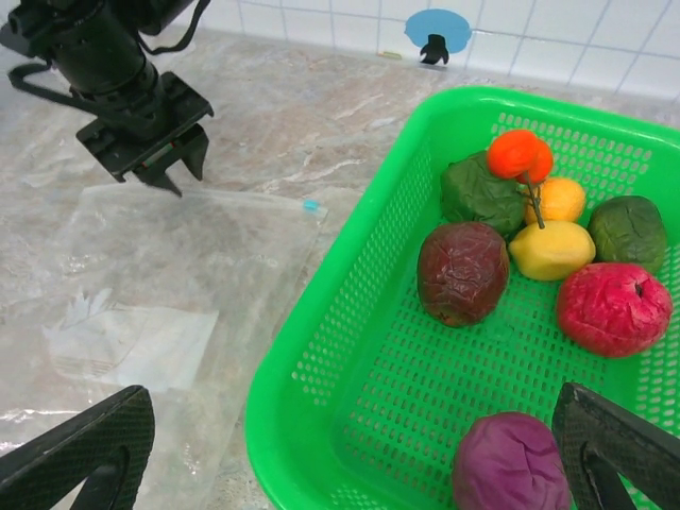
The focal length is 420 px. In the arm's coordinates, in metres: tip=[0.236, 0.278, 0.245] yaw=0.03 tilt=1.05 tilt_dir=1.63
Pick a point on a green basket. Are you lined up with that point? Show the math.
Green basket: at (320, 352)
Spot straight below the gripper: (370, 491)
Gap right in the picture ≈ -0.030 m
Gap up in the picture ≈ 0.079 m
Picture right, in the arm's axes = (cos(yaw), sin(yaw)) = (cos(0.03), sin(0.03)) = (1.000, 0.030)
Picture up, in the arm's axes = (-sin(yaw), cos(yaw)) = (-0.030, 1.000)
Move = gap right · picture right + gap up · picture up = -0.030 · (1.000, 0.030) + 0.079 · (-0.030, 1.000) = (-0.032, 0.078) m
New position = tip + move = (0.236, 0.278) + (-0.032, 0.078) = (0.204, 0.356) m
Distance to move = √((-0.032)² + 0.078²) = 0.084 m
Lined up (within 0.02 m)? 0.084 ≥ 0.02, so no
